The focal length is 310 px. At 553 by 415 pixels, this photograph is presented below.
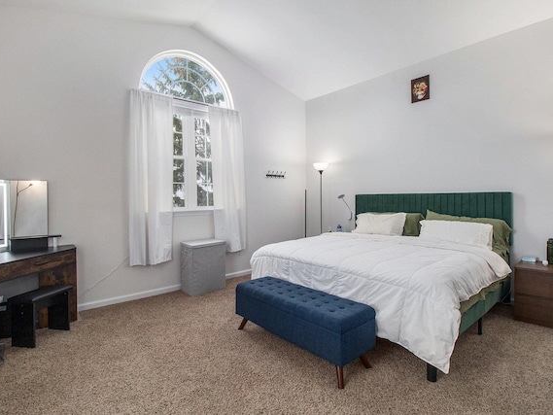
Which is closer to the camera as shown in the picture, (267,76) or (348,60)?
(348,60)

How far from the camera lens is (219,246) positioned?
4039 mm

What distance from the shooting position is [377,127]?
445 centimetres

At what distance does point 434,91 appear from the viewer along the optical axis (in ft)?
12.6

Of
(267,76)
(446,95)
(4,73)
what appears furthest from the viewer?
(267,76)

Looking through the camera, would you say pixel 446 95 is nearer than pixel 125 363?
No

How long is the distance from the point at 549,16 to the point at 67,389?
5.06 meters

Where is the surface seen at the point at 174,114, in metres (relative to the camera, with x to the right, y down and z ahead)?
(-1.32, -1.21, 4.02)

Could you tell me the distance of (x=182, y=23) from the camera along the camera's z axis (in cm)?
391

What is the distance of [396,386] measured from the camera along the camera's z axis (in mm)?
1910

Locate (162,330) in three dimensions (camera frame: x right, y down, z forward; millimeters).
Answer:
(-1023, 1114, 2795)

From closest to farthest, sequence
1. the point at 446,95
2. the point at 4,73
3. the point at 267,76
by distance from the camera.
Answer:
the point at 4,73
the point at 446,95
the point at 267,76

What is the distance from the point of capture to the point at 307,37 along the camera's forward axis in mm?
3797

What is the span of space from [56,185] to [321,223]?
3.72 metres

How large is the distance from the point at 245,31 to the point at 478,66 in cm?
279

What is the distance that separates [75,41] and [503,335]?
4.94 meters

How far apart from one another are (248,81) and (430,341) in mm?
4134

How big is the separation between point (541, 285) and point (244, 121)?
3.95 metres

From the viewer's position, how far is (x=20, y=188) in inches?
115

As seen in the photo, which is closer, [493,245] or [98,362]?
[98,362]

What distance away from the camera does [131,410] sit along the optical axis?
1738mm

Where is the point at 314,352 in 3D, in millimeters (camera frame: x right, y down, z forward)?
(253, 961, 2039)

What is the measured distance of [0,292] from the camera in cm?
283
